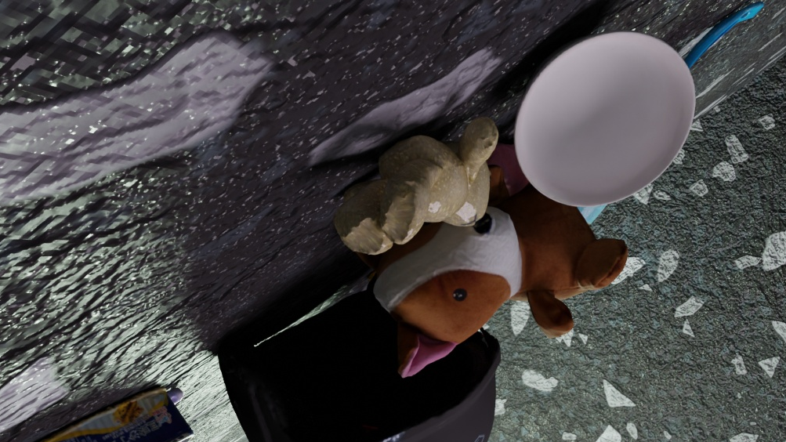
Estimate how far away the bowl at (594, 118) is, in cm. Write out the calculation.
Endpoints: (516, 118), (693, 118)
True span ≈ 11.8 cm
Apparent span = 693 - 516 = 177 px
Focal length ≈ 720 px
Distance from the camera = focal length × true span / apparent span = 720 × 11.8 / 177 = 48.0 cm
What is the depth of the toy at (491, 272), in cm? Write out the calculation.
Endpoints: (390, 313), (620, 239)
True span ≈ 17.9 cm
Apparent span = √((620 - 390)² + (313 - 239)²) = 242 px
Distance from the camera = focal length × true span / apparent span = 720 × 17.9 / 242 = 53.3 cm
